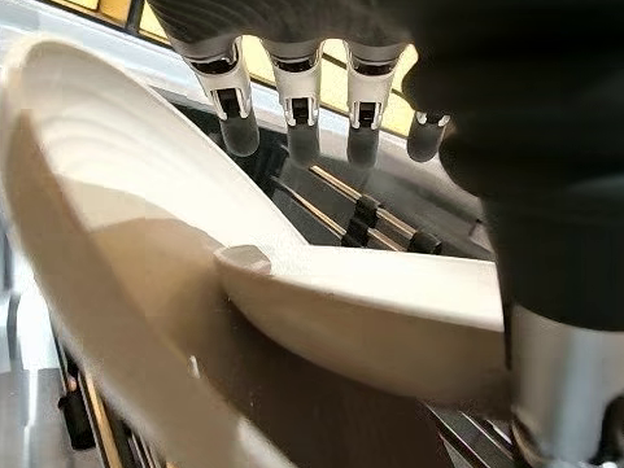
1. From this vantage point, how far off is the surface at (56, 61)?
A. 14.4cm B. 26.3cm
A
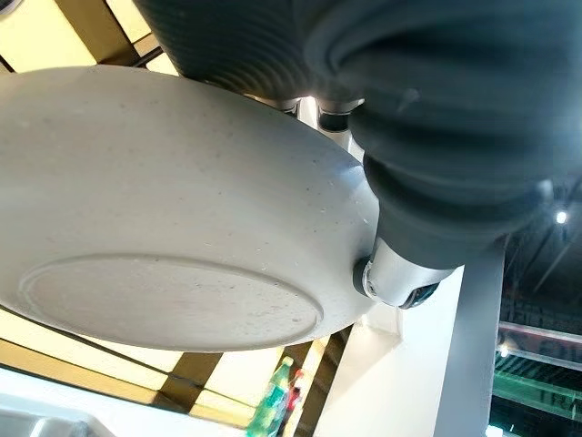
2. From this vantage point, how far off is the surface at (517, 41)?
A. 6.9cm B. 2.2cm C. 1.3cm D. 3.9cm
D
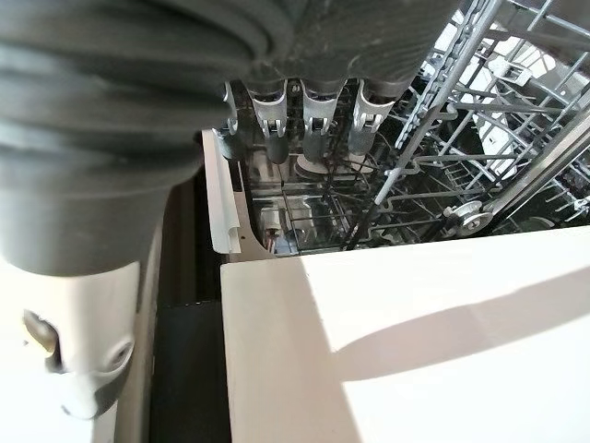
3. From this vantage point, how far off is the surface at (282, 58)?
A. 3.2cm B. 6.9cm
B
